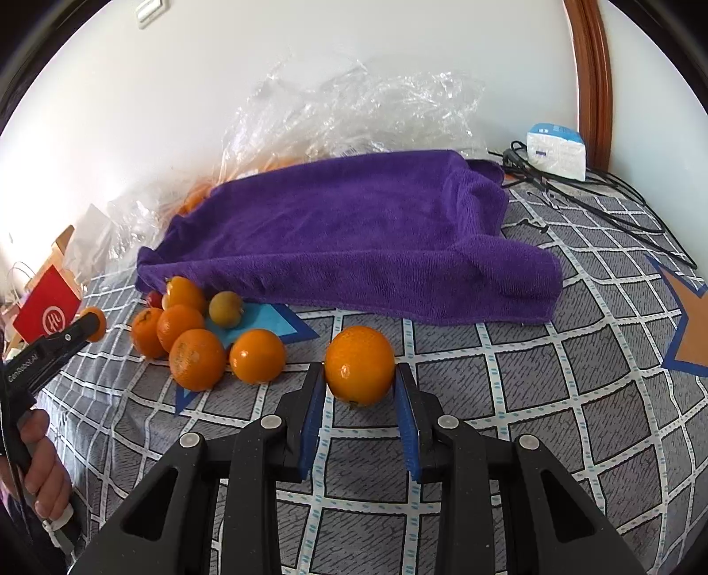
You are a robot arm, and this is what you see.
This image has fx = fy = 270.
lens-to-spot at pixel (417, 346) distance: 14.6 cm
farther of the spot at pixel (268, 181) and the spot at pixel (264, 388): the spot at pixel (268, 181)
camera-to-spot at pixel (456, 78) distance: 25.2 cm
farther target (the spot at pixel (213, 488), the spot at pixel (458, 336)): the spot at pixel (458, 336)
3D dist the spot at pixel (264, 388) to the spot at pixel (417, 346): 9.1 cm
